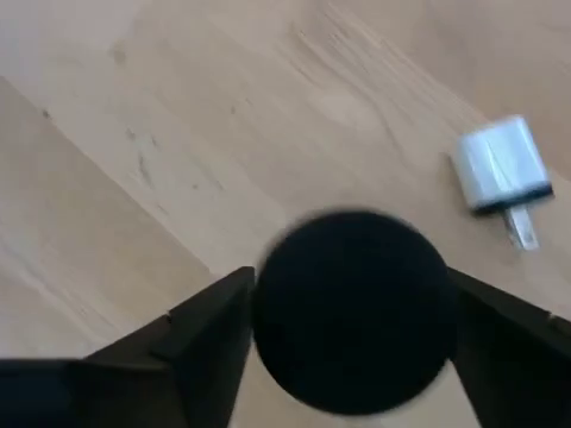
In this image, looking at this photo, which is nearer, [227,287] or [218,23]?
[227,287]

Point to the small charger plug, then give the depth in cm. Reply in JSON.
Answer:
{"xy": [499, 167], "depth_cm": 14.3}

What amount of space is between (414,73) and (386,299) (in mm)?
133

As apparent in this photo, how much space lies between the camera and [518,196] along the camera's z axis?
0.461 feet

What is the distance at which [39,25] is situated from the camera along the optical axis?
213 mm

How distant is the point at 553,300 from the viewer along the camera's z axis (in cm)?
16.3

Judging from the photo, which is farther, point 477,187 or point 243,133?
point 243,133

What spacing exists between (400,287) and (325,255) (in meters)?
0.018

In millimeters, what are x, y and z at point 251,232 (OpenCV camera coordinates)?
(-16, 9, 188)

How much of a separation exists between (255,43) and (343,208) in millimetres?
92

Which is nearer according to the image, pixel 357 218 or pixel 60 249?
pixel 357 218

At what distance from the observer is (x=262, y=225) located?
0.187 metres

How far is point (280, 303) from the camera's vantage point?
8.6 cm

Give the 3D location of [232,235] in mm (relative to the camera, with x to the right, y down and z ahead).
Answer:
(-25, 11, 189)

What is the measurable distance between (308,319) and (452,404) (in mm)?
126

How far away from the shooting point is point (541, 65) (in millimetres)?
168

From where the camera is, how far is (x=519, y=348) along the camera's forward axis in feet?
0.221

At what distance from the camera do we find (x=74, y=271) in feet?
0.666
